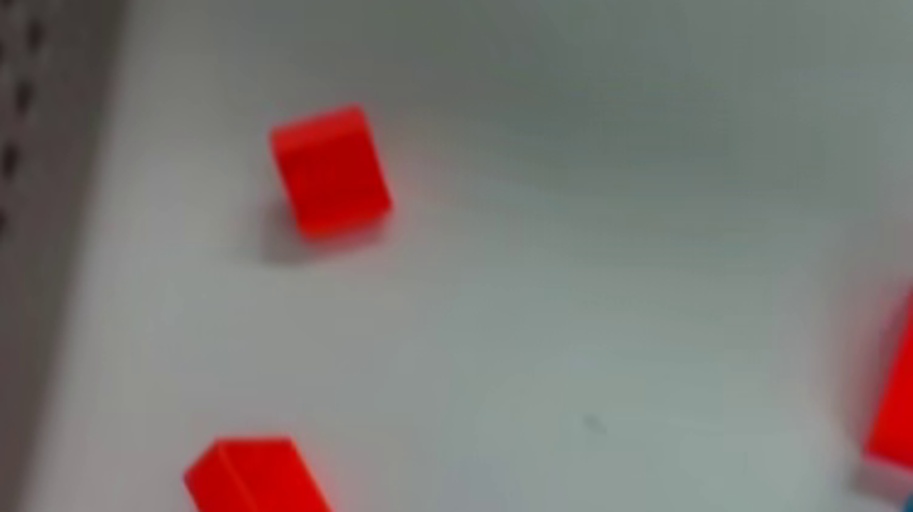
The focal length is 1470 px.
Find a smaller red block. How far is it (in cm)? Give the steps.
Pixel: (329, 163)
Edge pixels: (315, 119), (348, 228)
Apparent size = √((348 - 315)² + (228 - 119)²) = 114 px
Physical size ≈ 1.8 cm
Distance from the camera = focal length × physical size / apparent size = 1470 × 1.8 / 114 = 23.2 cm
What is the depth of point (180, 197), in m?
0.25
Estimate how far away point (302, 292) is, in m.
0.24
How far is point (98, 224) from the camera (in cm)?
24.6
